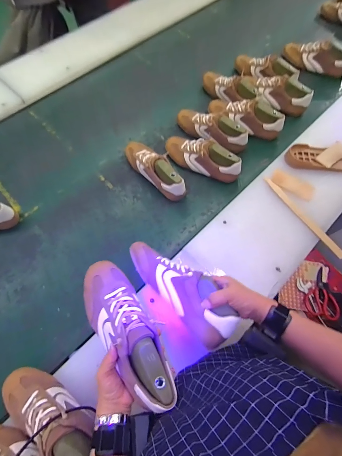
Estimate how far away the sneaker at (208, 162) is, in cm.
78.7
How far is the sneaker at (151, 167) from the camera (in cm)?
77.0
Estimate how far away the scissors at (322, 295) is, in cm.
83.3
